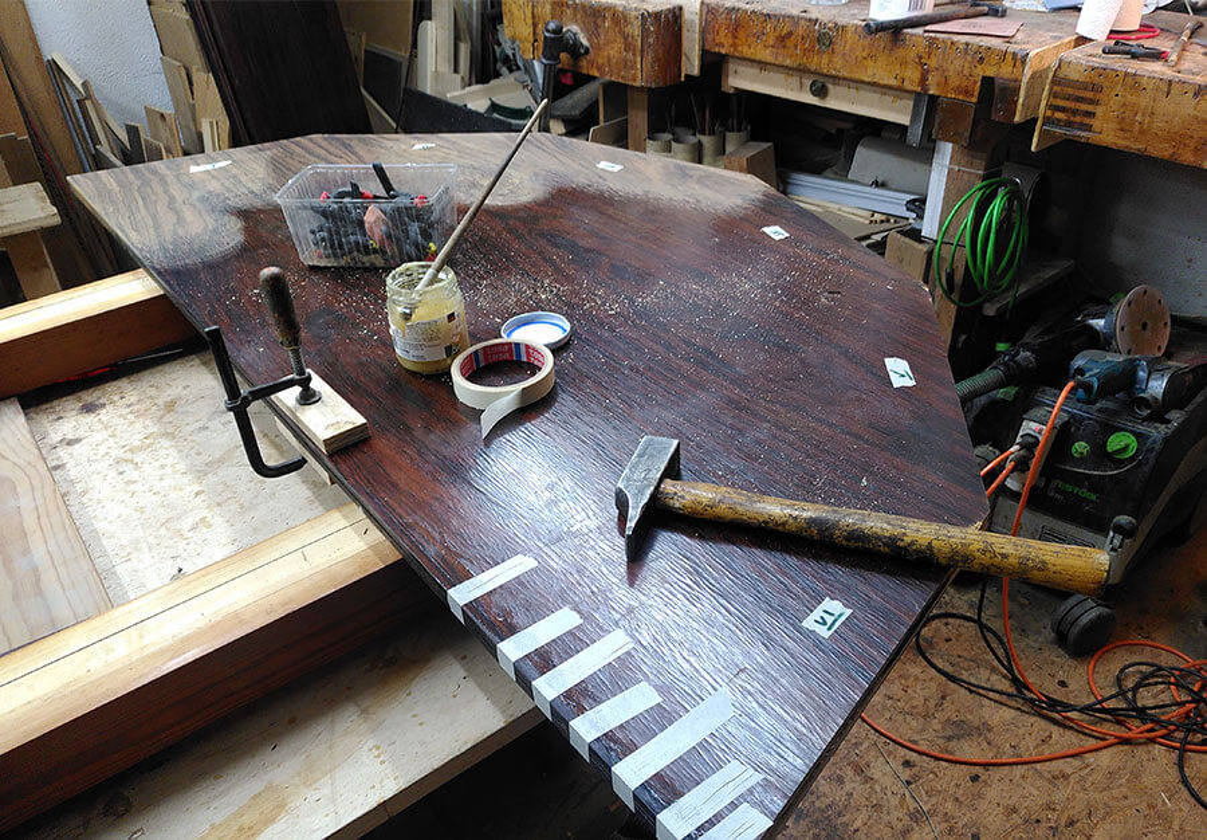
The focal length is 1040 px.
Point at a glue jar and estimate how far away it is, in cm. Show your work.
Location: (427, 318)
Edge pixels: (415, 263), (437, 372)
Apparent size = √((437 - 415)² + (372 - 263)²) = 111 px
Real size ≈ 10.3 cm
Distance = focal length × real size / apparent size = 1040 × 10.3 / 111 = 96.5 cm
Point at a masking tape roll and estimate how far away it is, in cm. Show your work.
Location: (502, 393)
Edge pixels: (455, 393), (551, 361)
Apparent size = √((551 - 455)² + (393 - 361)²) = 101 px
Real size ≈ 9.2 cm
Distance = focal length × real size / apparent size = 1040 × 9.2 / 101 = 94.7 cm
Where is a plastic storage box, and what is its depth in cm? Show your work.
Location: (372, 218)
Edge pixels: (286, 218), (456, 208)
Apparent size = √((456 - 286)² + (218 - 208)²) = 170 px
Real size ≈ 19.1 cm
Distance = focal length × real size / apparent size = 1040 × 19.1 / 170 = 116.8 cm
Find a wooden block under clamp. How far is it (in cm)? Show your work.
Location: (325, 417)
Edge pixels: (272, 395), (364, 439)
Apparent size = √((364 - 272)² + (439 - 395)²) = 102 px
Real size ≈ 8.9 cm
Distance = focal length × real size / apparent size = 1040 × 8.9 / 102 = 90.7 cm
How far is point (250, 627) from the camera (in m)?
0.812
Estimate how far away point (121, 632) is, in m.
0.811
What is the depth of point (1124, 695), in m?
1.479
